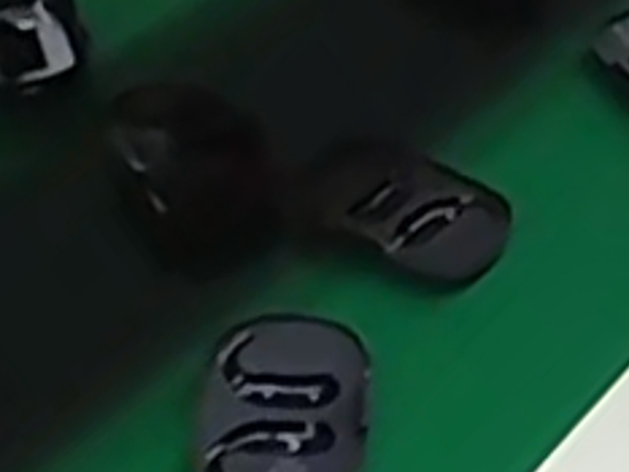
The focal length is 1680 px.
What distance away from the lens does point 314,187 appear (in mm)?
671

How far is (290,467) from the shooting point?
57.0 cm

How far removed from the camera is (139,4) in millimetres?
835

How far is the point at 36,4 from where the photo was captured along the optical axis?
0.786 metres

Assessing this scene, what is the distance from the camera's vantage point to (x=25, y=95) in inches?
29.21

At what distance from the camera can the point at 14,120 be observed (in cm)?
74.3

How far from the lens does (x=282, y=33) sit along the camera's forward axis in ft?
2.660
